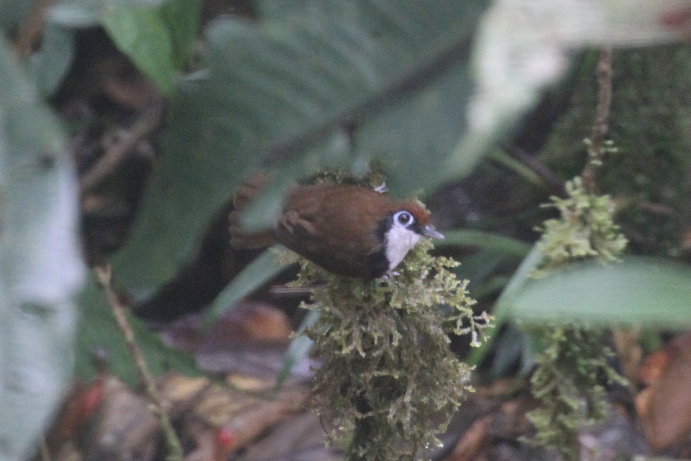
Given the lichen clump located at (580, 229) and the brown dry leaf located at (247, 411), return the one closer to the camera. Reply in plain English.
Checking the lichen clump located at (580, 229) against the brown dry leaf located at (247, 411), the one with less depth is the lichen clump.
Tell me the distance between the camera and the bare twig located at (599, 122). Reply in plain English.
The image puts the bare twig located at (599, 122) at a depth of 0.843 meters.
Identify whichever of the bird located at (339, 227) and the green leaf located at (116, 346) lies farther from the camera. Reply in plain English.
Comparing the green leaf located at (116, 346) and the bird located at (339, 227), the more distant object is the green leaf.
What's the distance to the spot at (555, 63) from the camera position? Reply in plain English.
The camera is separated from the spot at (555, 63) by 0.441 meters.
